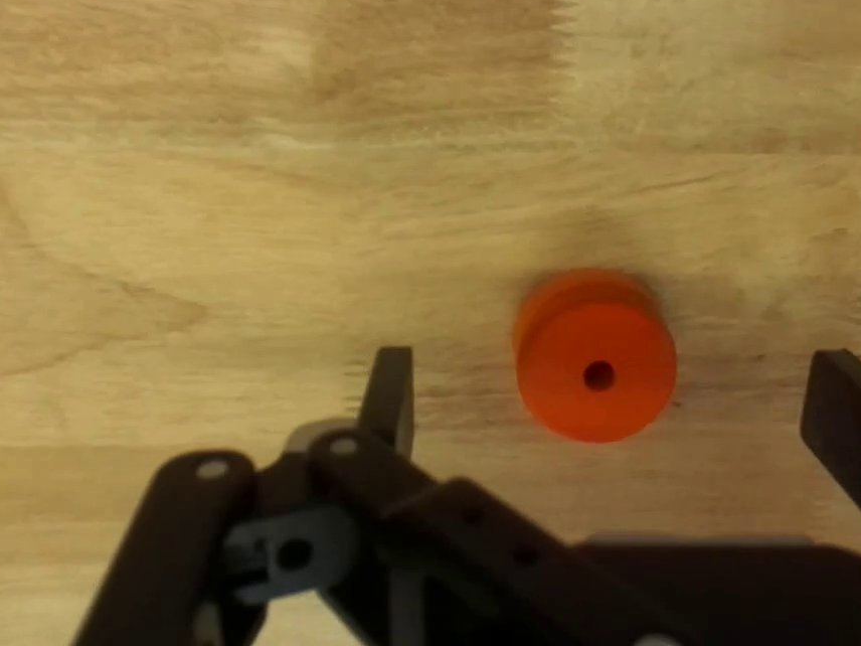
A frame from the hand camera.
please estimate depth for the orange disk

The camera sees the orange disk at a depth of 16.7 centimeters.

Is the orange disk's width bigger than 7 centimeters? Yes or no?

no

